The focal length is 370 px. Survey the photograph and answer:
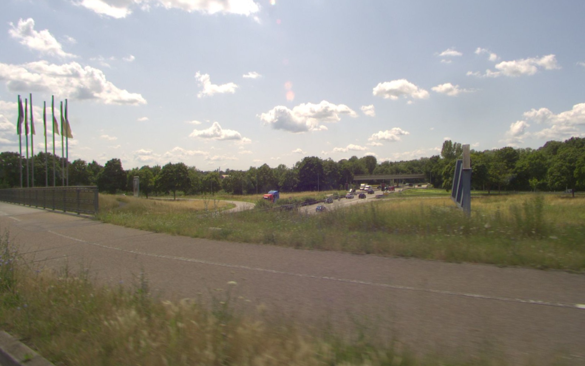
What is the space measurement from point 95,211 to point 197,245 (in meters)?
7.42

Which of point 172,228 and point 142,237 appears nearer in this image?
point 142,237

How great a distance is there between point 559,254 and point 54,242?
10.0 meters

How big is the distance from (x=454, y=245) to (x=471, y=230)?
2.25 metres

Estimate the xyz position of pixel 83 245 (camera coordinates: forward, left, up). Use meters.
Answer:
(8.15, 4.47, -1.29)

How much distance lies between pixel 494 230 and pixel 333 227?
12.3 ft

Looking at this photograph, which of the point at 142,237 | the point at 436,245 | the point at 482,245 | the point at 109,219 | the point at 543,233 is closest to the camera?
the point at 436,245

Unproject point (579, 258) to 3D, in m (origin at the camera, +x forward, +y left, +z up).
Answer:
(5.58, -4.43, -1.11)

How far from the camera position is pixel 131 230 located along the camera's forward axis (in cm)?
999

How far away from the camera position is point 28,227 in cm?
1142

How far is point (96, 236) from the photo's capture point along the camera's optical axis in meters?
9.35

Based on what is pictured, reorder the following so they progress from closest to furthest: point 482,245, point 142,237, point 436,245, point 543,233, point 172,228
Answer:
point 436,245 → point 482,245 → point 543,233 → point 142,237 → point 172,228

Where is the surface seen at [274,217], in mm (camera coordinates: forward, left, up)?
(11349, 539, -1010)

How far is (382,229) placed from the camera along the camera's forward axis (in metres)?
8.47

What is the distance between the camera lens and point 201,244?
25.7 feet

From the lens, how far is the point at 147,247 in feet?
25.2

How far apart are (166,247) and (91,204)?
7.55m

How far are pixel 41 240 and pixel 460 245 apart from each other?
9.27m

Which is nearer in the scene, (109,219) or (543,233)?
(543,233)

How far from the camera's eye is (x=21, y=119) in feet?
258

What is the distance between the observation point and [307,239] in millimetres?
7579

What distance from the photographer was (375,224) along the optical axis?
920cm

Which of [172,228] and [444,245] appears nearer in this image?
[444,245]
